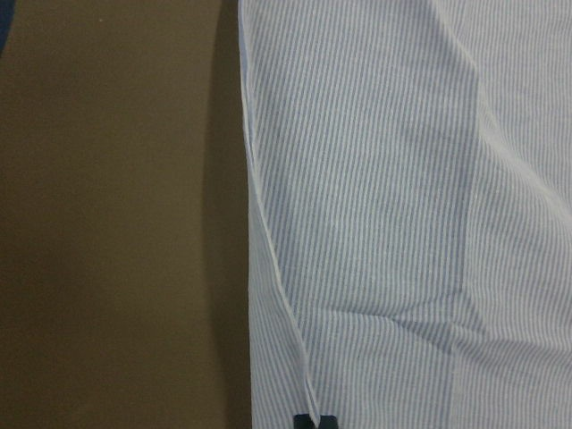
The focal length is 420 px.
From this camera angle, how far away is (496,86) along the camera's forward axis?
23.0cm

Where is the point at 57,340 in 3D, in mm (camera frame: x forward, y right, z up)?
(166, -92, -49)

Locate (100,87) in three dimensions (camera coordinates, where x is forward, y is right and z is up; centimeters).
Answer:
(18.6, -8.3, 5.8)

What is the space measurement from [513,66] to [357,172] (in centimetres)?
11.7

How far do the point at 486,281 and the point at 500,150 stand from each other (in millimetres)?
67

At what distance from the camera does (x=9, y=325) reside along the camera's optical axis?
0.535ft

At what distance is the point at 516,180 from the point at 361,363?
121 millimetres

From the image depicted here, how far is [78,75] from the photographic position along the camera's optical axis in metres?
0.184

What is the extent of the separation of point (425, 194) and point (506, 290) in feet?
0.207

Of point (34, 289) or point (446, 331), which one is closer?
point (34, 289)

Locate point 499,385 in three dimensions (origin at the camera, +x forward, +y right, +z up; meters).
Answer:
(0.202, 0.104, -0.082)

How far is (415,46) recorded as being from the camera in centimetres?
21.9

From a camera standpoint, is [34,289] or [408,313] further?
[408,313]

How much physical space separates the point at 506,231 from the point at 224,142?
5.77 inches

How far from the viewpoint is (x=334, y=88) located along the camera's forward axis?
20.8 centimetres

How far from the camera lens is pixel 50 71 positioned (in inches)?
7.17

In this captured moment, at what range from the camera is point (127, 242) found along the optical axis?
0.582 ft

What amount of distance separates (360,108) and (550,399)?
173 millimetres

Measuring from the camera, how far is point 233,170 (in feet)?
0.630

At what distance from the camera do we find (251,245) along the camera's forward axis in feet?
0.616
